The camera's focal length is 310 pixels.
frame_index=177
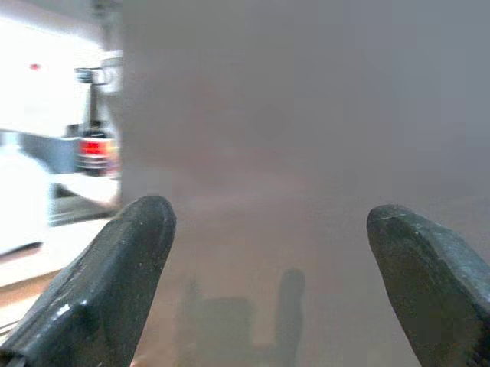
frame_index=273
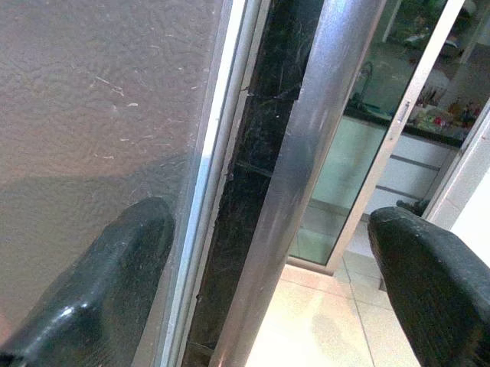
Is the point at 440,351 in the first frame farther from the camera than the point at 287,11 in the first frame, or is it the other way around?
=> I think the point at 287,11 in the first frame.
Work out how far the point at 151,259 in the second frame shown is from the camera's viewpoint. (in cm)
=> 8.6 centimetres from the camera.
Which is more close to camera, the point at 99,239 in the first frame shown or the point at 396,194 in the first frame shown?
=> The point at 99,239 in the first frame shown.
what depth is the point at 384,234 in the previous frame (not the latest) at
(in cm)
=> 9.0 centimetres or so.
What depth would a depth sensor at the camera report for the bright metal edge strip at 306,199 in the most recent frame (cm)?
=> Roughly 11.1 centimetres from the viewpoint.
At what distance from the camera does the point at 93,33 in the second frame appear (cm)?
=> The point at 93,33 in the second frame sits about 9.2 centimetres away.
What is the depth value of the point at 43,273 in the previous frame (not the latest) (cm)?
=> Roughly 38.6 centimetres.
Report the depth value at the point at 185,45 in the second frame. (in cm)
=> About 9.0 centimetres from the camera.
